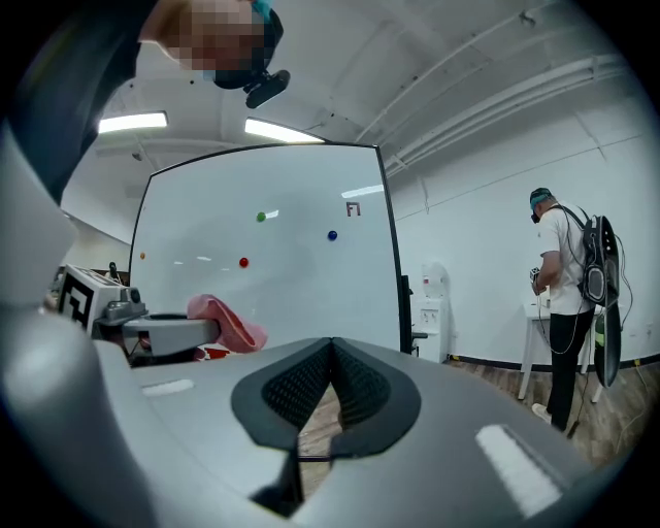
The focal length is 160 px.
<question>distance camera the spot at pixel x=462, y=256
Answer in feet.</question>
<answer>I'd say 5.1 ft.</answer>
<question>Is the spot at pixel x=371, y=150 located more distant from the camera compared to the spot at pixel x=450, y=242? Write 1 for yes and 0 for no.</question>
<answer>0</answer>
<question>need distance the spot at pixel x=246, y=305 to the spot at pixel x=462, y=256
Answer in feet.</question>
<answer>That's roughly 7.1 ft.</answer>
